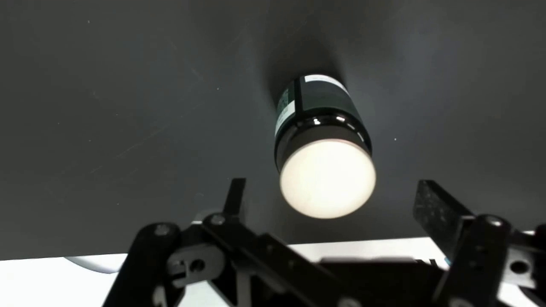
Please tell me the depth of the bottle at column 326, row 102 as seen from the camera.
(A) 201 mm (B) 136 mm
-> (A)
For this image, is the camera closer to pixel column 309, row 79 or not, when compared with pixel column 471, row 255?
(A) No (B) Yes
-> (A)
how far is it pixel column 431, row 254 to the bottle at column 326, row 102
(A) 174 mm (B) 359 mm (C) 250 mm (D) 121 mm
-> (C)
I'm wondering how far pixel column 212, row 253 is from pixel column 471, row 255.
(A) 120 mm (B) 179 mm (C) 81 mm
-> (C)
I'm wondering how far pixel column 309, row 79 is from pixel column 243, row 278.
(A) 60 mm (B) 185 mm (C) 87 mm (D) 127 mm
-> (B)
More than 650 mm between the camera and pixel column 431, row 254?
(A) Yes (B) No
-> (B)
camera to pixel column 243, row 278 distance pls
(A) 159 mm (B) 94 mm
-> (B)
